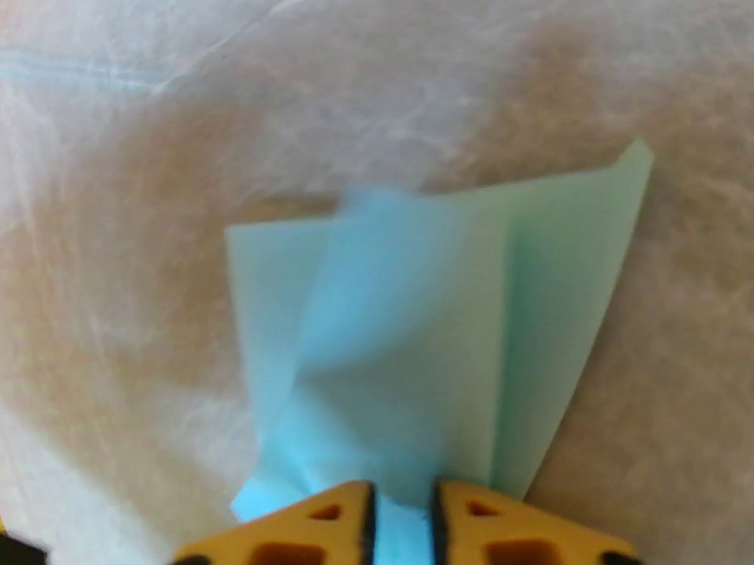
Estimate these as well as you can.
the light-blue paper at (419, 337) offset from fingertips:
right: 0.3 cm, then up: 2.1 cm, then forward: 1.7 cm
